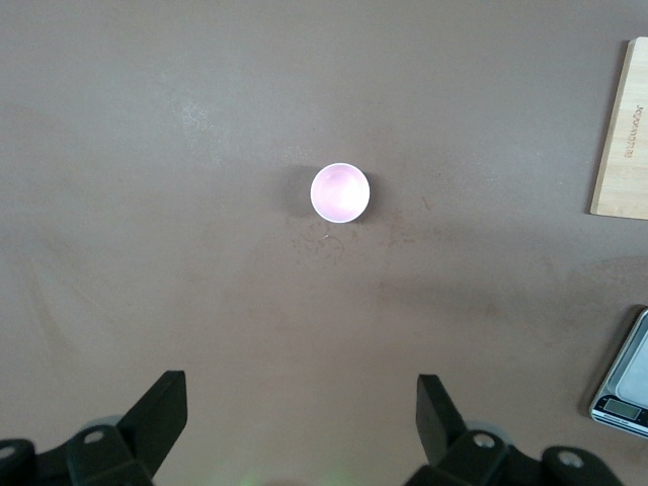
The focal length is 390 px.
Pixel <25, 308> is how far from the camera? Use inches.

25.4 inches

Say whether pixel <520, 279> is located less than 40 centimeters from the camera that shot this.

No

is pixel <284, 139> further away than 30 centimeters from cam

Yes

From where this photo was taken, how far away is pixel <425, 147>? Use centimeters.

57.2 centimeters

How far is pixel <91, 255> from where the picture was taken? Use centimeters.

62.2 centimeters

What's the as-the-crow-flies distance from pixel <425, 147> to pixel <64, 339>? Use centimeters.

66.3 centimeters

